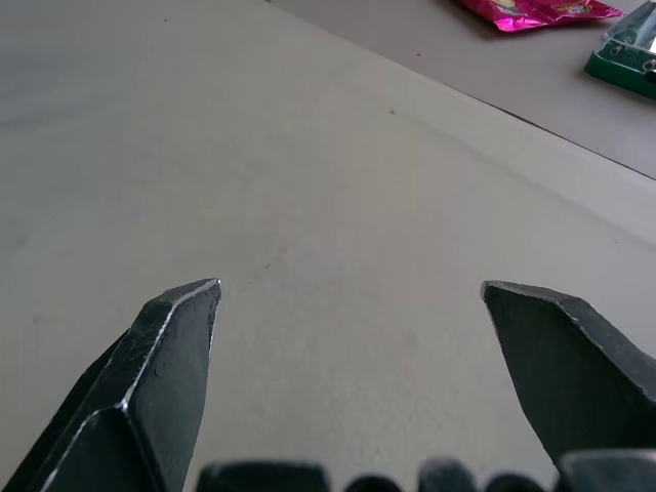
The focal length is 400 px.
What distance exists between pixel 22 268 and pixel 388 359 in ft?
0.546

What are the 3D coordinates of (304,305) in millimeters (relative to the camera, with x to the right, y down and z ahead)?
(-10, 26, 172)

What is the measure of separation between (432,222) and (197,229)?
11.4 cm

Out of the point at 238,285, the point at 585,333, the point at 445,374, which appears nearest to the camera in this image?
the point at 585,333

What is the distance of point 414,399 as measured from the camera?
0.460ft

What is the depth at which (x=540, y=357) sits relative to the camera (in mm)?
79

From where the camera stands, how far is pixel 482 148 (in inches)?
8.59

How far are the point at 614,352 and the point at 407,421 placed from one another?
86mm

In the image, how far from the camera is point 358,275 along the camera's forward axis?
7.05 inches

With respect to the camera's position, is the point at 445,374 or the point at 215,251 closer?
the point at 445,374

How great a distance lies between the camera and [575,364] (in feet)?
0.226

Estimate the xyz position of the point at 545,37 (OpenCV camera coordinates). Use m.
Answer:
(0.168, -0.160, 0.308)

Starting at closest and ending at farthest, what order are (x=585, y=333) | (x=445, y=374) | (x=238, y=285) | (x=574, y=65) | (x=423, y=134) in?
(x=585, y=333), (x=445, y=374), (x=238, y=285), (x=423, y=134), (x=574, y=65)

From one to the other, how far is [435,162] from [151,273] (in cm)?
15.1

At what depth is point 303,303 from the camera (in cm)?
17.2

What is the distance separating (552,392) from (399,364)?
79 mm

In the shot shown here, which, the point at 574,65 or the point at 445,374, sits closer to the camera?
the point at 445,374

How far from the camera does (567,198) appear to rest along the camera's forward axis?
19.5 cm

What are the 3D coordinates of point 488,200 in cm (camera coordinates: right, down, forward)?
(7.6, -2.1, 19.2)

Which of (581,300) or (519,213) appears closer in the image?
(581,300)

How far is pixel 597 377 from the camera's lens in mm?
64

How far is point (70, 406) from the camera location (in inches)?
2.28

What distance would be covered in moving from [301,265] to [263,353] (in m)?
0.044
